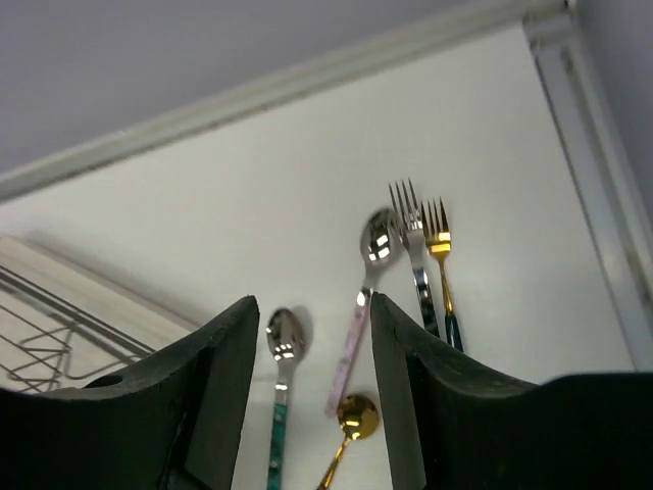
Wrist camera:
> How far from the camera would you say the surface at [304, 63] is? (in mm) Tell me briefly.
The camera sees the surface at [304, 63] at a depth of 459 mm.
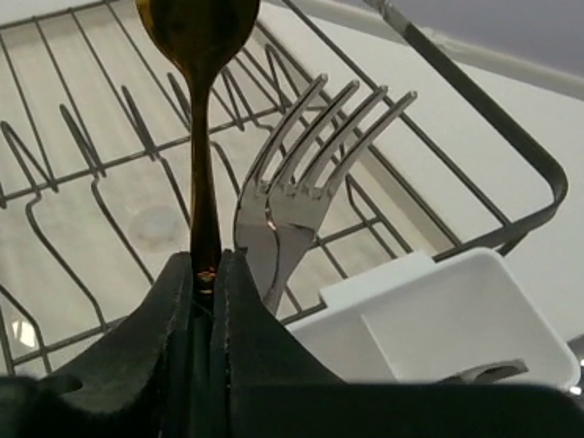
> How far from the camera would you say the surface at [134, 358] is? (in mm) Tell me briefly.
The camera sees the surface at [134, 358] at a depth of 85 mm.
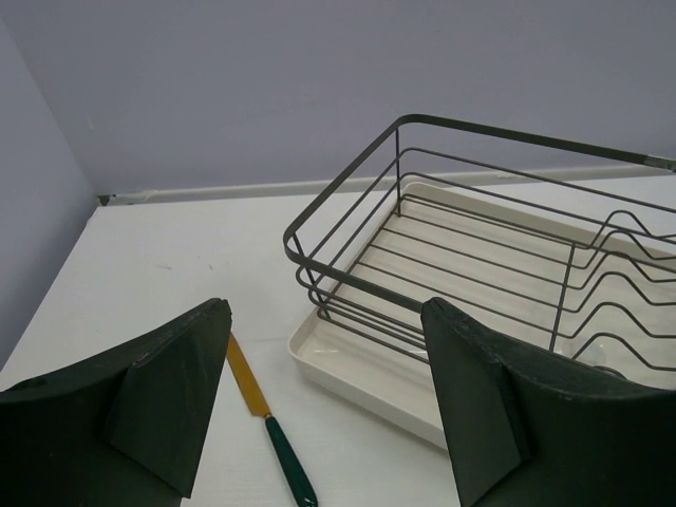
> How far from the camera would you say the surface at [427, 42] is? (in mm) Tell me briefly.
The camera sees the surface at [427, 42] at a depth of 497 mm.
